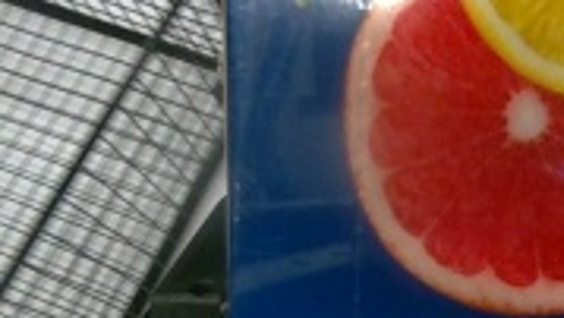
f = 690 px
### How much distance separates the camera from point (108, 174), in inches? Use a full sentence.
The depth of point (108, 174) is 14.4 inches.

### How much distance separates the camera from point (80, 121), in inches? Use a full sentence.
The depth of point (80, 121) is 15.0 inches.

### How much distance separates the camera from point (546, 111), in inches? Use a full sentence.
The depth of point (546, 111) is 2.1 inches.

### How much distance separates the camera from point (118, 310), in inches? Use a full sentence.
The depth of point (118, 310) is 13.2 inches.

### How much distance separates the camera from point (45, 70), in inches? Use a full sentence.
The depth of point (45, 70) is 15.7 inches.

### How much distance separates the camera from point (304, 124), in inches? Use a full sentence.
The depth of point (304, 124) is 2.3 inches.

